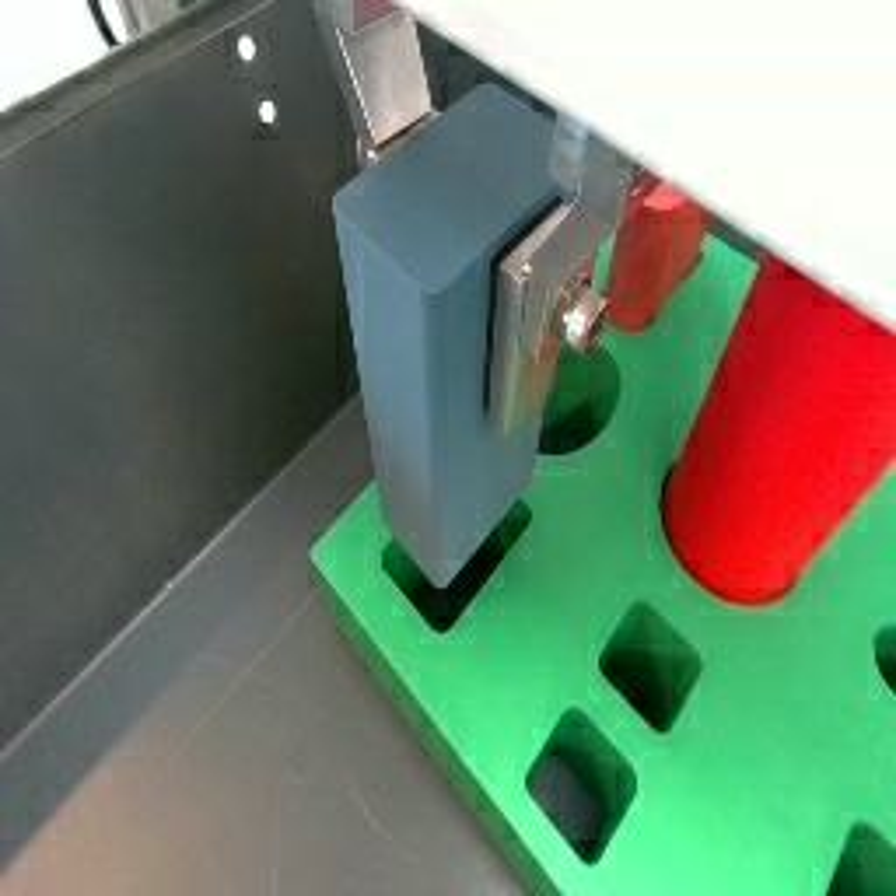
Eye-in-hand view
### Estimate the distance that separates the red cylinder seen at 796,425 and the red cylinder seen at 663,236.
~9.9 cm

